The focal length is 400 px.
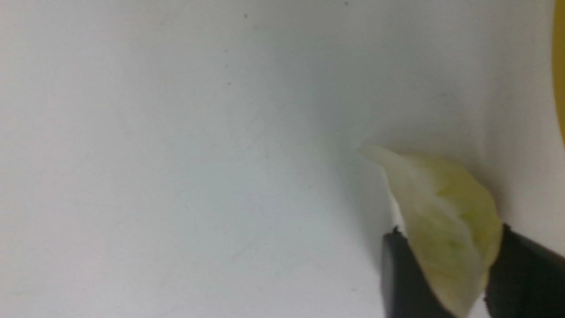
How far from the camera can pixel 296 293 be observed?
0.129 m

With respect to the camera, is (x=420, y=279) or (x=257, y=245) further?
(x=257, y=245)

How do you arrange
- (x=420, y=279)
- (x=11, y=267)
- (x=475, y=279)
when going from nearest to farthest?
1. (x=420, y=279)
2. (x=475, y=279)
3. (x=11, y=267)

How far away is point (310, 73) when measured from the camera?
0.120 metres

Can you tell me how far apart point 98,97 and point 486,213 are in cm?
11.7

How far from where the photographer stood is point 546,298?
8.2 centimetres

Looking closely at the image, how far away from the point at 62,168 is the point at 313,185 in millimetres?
78

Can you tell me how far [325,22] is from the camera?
0.118 m

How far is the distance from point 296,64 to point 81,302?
10.2 cm

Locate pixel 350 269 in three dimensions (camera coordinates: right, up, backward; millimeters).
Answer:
(19, -33, -128)

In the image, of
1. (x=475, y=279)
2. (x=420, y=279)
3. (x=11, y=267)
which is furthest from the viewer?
(x=11, y=267)

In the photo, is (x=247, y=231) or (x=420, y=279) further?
(x=247, y=231)

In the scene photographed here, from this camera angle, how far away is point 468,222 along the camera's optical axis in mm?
108

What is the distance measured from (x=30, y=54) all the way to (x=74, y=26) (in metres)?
0.016

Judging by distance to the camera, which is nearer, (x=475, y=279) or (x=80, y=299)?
(x=475, y=279)

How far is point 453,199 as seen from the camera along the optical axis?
0.111 meters

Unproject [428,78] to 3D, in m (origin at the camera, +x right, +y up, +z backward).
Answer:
(0.041, 0.026, -0.120)

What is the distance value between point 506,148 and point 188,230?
10.1 centimetres

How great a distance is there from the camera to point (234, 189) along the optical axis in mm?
125

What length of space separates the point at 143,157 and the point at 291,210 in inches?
1.91

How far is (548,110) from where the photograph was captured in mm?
122

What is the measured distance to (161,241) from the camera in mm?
127

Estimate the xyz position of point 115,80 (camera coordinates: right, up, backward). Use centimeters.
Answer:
(-5.2, 2.6, -12.0)
